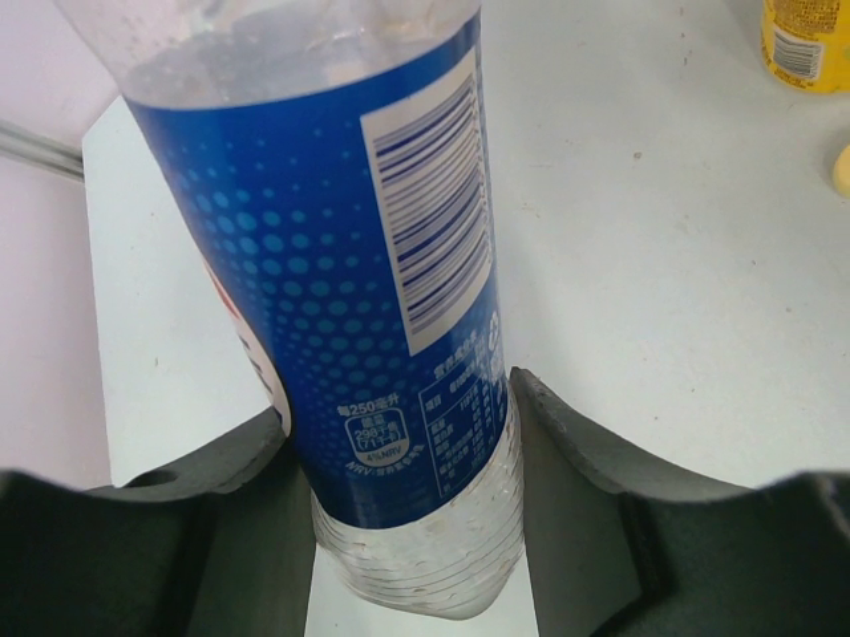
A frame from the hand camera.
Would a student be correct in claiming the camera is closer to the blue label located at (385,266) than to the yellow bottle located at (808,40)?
yes
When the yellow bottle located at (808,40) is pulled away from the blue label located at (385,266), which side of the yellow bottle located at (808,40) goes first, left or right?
right
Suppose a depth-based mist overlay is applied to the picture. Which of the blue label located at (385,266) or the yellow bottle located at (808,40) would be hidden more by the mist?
the yellow bottle
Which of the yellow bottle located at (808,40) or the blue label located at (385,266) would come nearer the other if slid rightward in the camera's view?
the blue label
